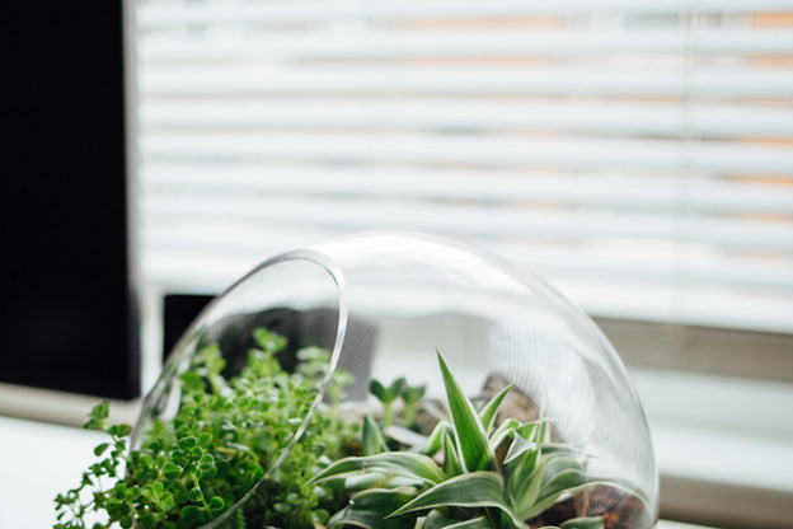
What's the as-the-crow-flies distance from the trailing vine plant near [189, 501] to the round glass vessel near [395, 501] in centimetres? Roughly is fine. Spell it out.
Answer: Eight centimetres.
